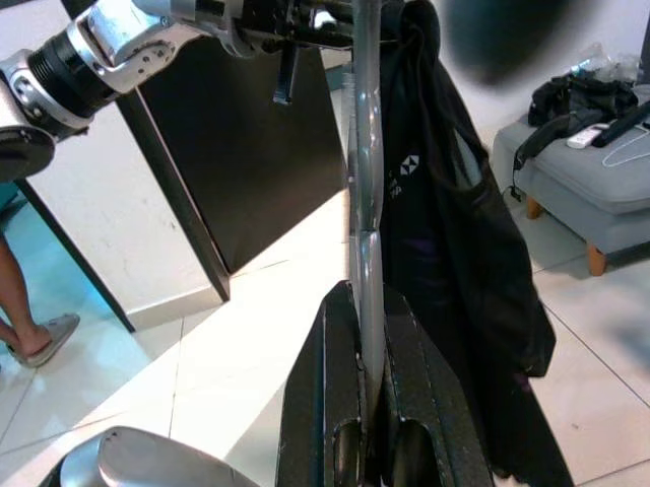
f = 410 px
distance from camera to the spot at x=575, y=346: 0.959 meters
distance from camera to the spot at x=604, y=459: 0.807 meters
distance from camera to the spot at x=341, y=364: 0.069 meters
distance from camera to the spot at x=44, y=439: 1.046 meters
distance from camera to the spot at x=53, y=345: 1.295 meters
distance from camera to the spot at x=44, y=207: 1.054 meters
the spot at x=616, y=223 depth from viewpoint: 0.938 meters
